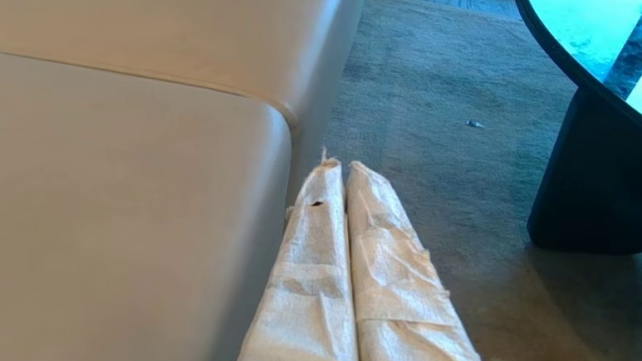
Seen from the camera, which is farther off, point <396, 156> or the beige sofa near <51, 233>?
point <396, 156>
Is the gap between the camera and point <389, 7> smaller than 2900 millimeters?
yes
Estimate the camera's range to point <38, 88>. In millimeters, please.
512
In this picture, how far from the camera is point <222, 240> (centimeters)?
40.6
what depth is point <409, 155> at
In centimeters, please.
118.7
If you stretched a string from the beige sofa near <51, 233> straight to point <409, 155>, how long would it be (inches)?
35.4
